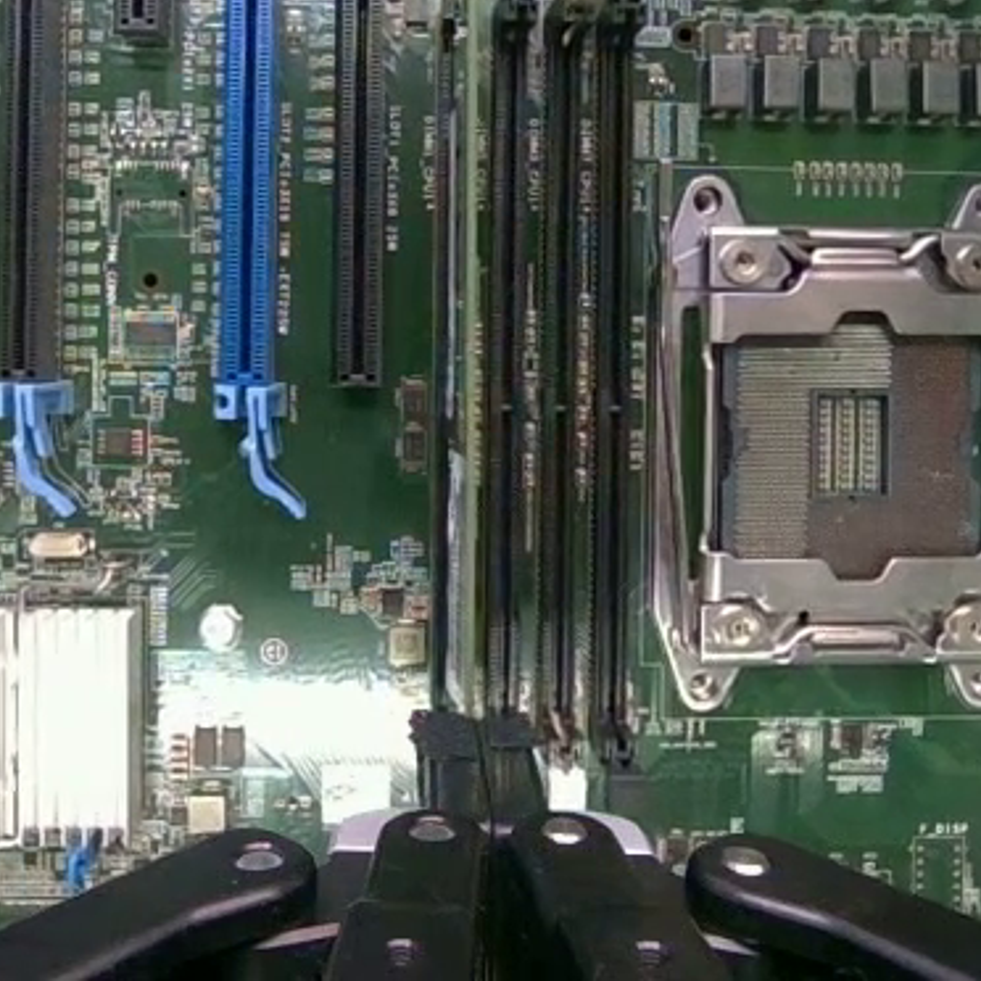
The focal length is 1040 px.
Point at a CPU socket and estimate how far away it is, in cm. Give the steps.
Position in the image: (858, 507)
Endpoints: (859, 230), (859, 660)
Size in the image = 660 − 230 = 430 px
Actual size ≈ 8.3 cm
Depth = focal length × actual size / size in the image = 1040 × 8.3 / 430 = 20.1 cm
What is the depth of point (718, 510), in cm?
20.0
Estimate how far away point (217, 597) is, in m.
0.199
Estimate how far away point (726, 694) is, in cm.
20.2
